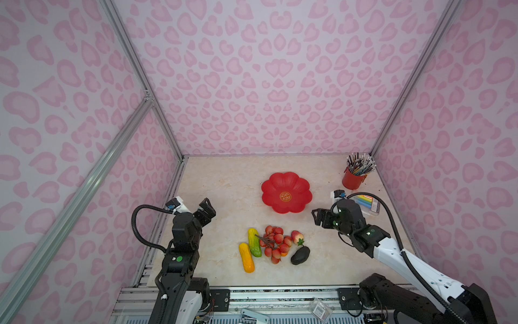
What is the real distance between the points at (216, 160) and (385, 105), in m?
0.96
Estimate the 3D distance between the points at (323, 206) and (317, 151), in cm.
39.4
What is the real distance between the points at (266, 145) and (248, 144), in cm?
11.1
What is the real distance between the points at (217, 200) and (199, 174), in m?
0.22
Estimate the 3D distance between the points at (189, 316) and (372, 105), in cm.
115.6
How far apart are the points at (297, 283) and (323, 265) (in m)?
0.13
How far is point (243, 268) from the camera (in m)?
0.81
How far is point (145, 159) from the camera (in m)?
0.95
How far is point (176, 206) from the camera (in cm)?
64.9
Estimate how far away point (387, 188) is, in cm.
113.2
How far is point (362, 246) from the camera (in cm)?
57.6
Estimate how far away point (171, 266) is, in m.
0.53
